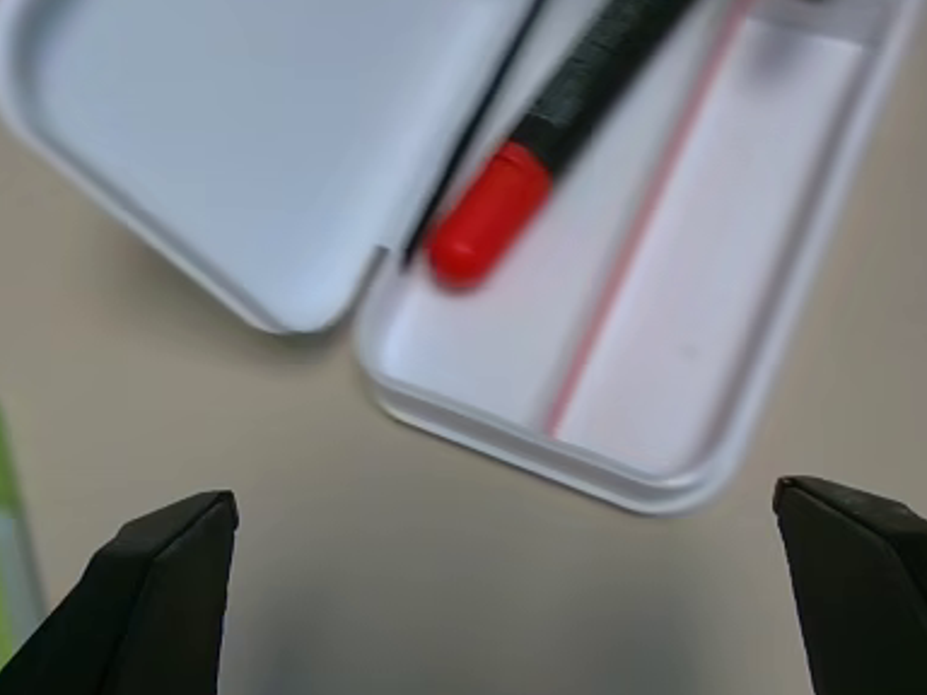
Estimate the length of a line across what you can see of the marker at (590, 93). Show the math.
True size ≈ 1.6 cm
Edges: (557, 69), (610, 108)
Size in the image = √((610 − 557)² + (108 − 69)²) = 66 px
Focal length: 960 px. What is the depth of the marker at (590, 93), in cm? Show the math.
Distance = focal length × true size / size in the image = 960 × 1.6 / 66 = 23.3 cm
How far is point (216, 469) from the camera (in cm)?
21.2
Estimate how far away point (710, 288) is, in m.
0.213
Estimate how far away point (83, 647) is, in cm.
8.8
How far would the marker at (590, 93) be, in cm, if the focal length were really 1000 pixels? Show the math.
Distance = focal length × true size / size in the image = 1000 × 1.6 / 66 = 24.2 cm
